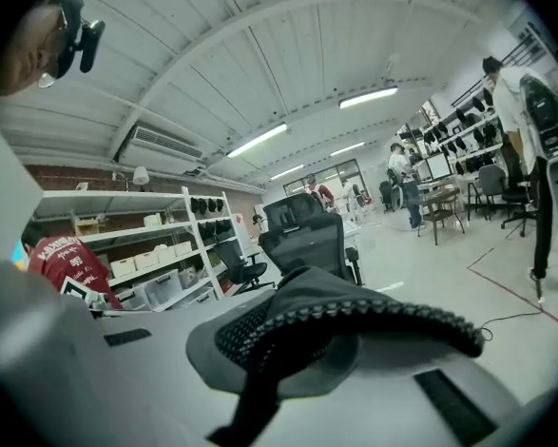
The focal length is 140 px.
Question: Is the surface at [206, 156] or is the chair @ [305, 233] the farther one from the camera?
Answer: The surface at [206, 156], it's more distant.

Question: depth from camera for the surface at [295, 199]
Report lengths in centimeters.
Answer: Looks like 77.3 centimeters.

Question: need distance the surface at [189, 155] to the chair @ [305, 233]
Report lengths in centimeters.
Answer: Close to 251.9 centimeters.

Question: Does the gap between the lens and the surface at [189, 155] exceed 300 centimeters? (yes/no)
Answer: no

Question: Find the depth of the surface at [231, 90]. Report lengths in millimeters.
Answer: Approximately 1502 millimeters.

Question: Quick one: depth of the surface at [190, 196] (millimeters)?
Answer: Around 2091 millimeters.

